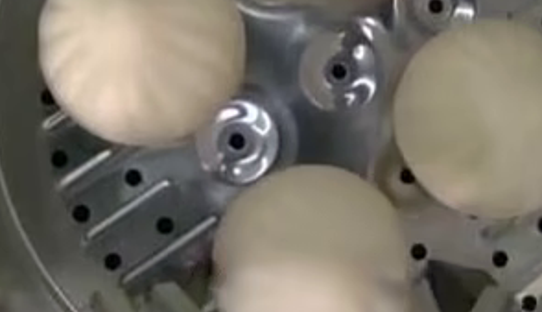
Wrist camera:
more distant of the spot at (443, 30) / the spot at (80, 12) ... spot at (443, 30)
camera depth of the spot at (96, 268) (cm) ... 24.2
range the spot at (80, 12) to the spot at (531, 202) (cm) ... 17.6
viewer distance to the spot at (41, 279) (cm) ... 23.0
